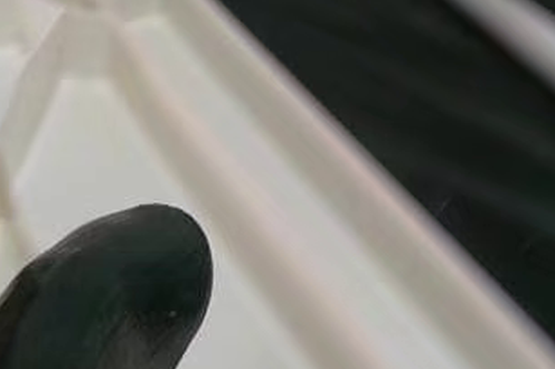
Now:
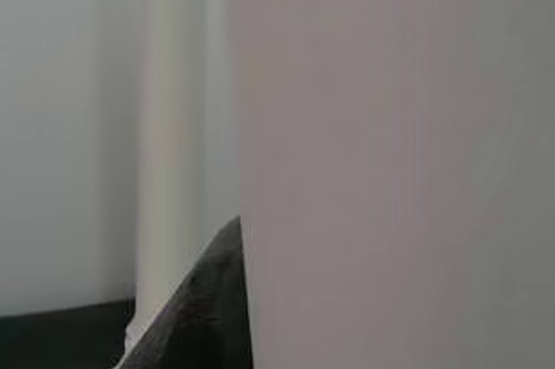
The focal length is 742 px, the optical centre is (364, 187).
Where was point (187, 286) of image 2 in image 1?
on the gripper
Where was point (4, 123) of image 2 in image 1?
out of view
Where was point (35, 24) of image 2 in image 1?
out of view
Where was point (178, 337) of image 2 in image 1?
on the gripper
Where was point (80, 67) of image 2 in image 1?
out of view
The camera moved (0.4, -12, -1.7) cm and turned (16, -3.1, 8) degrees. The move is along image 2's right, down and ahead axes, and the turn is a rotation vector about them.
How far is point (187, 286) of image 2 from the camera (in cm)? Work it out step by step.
In image 1: it moves with the camera, so can't triangulate
Depth ~ 7.1 cm
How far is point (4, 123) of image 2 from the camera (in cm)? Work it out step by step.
In image 1: out of view, so can't triangulate
Depth ~ 38.7 cm
